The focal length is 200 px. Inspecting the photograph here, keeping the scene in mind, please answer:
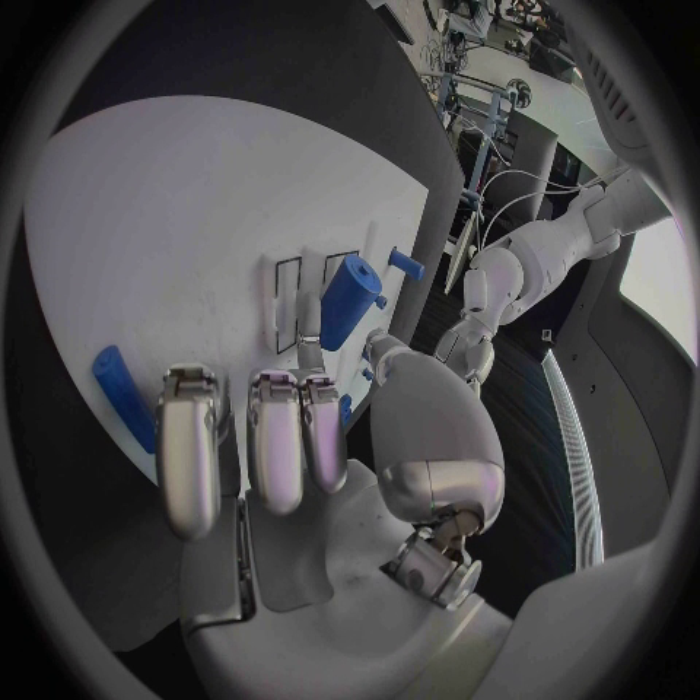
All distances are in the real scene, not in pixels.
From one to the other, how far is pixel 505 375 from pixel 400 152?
2271 millimetres

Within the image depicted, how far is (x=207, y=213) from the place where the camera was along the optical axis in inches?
2.67

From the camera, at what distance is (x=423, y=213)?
290mm

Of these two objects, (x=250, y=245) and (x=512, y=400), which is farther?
(x=512, y=400)

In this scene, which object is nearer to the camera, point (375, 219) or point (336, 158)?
point (336, 158)

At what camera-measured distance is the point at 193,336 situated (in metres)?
0.09

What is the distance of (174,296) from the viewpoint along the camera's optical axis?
0.229 ft

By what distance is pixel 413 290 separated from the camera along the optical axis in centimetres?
43.6

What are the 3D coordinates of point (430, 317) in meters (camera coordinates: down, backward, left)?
(-0.278, -2.026, -0.947)

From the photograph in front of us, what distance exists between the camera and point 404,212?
0.22 meters

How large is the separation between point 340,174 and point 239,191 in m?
0.08

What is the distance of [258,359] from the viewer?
135mm

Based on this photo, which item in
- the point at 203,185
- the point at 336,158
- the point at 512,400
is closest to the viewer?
the point at 203,185

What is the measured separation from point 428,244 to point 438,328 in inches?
69.22

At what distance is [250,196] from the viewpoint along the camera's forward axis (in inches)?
3.18

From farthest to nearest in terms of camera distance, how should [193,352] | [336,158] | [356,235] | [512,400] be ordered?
[512,400]
[356,235]
[336,158]
[193,352]

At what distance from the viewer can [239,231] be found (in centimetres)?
8.5

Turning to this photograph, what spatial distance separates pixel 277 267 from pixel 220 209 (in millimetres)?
39

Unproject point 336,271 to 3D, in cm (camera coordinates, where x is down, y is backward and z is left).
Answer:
(-4.4, -13.6, 0.6)

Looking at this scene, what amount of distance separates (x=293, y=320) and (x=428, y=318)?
2.13 metres

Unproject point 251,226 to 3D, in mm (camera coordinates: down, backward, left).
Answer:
(-52, -89, 49)

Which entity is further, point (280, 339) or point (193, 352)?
point (280, 339)

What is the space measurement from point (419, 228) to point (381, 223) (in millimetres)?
155
